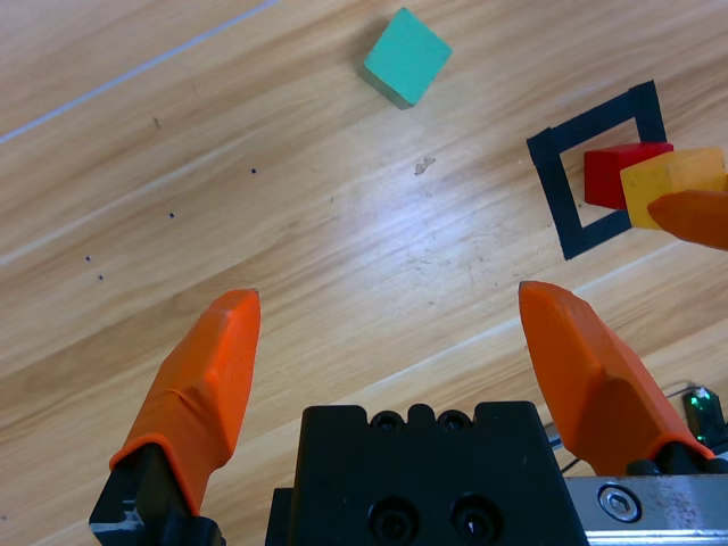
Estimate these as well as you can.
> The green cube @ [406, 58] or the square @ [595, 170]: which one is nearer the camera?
The green cube
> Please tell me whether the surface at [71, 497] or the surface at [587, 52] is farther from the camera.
The surface at [71, 497]
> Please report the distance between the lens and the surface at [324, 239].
About 33.6 centimeters
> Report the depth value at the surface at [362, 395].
About 37.7 centimeters
